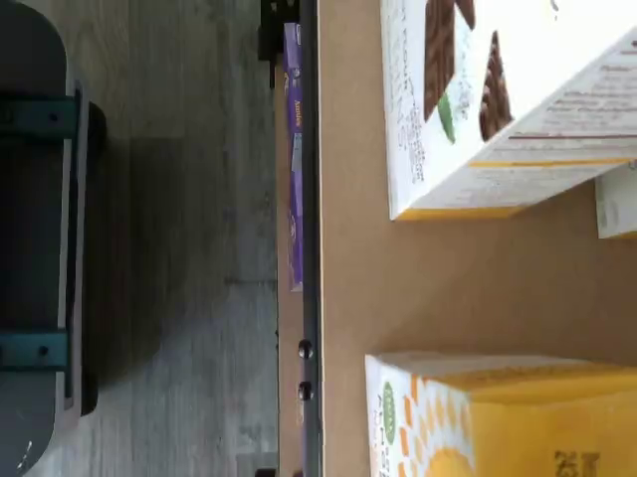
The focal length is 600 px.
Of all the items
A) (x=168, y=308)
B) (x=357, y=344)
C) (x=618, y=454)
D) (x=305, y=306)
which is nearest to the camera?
(x=618, y=454)

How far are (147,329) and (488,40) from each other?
0.901 m

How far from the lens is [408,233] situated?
26.1cm

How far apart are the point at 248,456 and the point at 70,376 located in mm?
390

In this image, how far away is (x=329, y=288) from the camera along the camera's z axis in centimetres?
25.5

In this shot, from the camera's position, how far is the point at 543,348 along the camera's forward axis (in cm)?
26.1

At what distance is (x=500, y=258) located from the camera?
0.263 meters

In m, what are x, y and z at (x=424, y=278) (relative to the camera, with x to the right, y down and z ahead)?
(0.042, 0.013, 0.259)

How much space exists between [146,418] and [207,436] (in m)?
0.098

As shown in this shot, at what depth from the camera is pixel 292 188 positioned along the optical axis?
2.557 ft

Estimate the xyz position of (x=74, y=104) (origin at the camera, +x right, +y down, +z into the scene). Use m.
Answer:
(-0.262, -0.150, 0.627)

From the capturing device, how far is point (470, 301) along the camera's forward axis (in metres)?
0.260

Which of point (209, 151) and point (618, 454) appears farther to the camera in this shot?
point (209, 151)

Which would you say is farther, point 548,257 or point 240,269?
point 240,269

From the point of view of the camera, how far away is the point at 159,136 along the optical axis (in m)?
1.007

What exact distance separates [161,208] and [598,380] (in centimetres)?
93.0

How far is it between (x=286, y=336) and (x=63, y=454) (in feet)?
1.265

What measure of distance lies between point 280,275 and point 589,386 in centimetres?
81.6

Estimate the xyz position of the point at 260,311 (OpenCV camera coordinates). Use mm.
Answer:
(-110, 102, 986)

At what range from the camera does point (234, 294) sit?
3.231ft

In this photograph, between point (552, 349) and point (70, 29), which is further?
point (70, 29)

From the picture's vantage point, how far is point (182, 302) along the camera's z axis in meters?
0.974

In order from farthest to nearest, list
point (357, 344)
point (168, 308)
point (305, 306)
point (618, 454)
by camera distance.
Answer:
point (168, 308) → point (305, 306) → point (357, 344) → point (618, 454)
